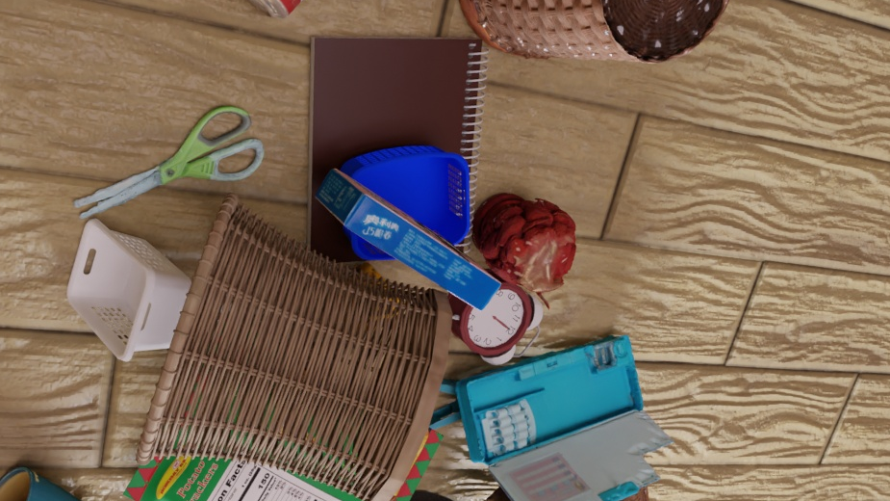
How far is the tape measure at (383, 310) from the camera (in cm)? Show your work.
Edges: (359, 261), (389, 320)
Physical span ≈ 6.6 cm
Span in the image = √((389 - 359)² + (320 - 261)²) = 66 px
Focal length ≈ 880 px
Distance = focal length × physical span / span in the image = 880 × 6.6 / 66 = 88.0 cm
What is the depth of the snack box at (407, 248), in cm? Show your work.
Edges: (320, 185), (493, 296)
Physical span ≈ 17.3 cm
Span in the image = √((493 - 320)² + (296 - 185)²) = 206 px
Distance = focal length × physical span / span in the image = 880 × 17.3 / 206 = 73.9 cm
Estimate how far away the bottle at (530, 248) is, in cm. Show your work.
Edges: (474, 211), (572, 265)
Physical span ≈ 11.1 cm
Span in the image = √((572 - 474)² + (265 - 211)²) = 112 px
Distance = focal length × physical span / span in the image = 880 × 11.1 / 112 = 87.2 cm
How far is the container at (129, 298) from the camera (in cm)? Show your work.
Edges: (145, 239), (108, 349)
Physical span ≈ 9.7 cm
Span in the image = √((145 - 108)² + (349 - 239)²) = 116 px
Distance = focal length × physical span / span in the image = 880 × 9.7 / 116 = 73.6 cm
